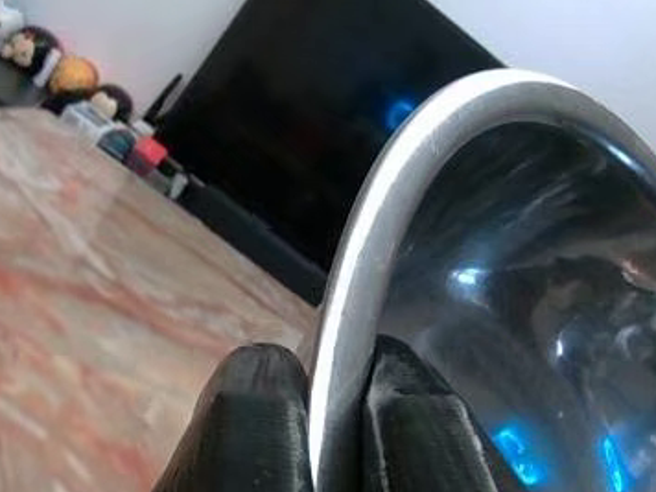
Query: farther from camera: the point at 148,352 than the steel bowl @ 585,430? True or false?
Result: true
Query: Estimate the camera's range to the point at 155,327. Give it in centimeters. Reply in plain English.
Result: Looks like 61.9 cm.
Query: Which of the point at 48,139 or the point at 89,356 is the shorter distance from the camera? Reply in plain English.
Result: Pretty sure it's the point at 89,356.
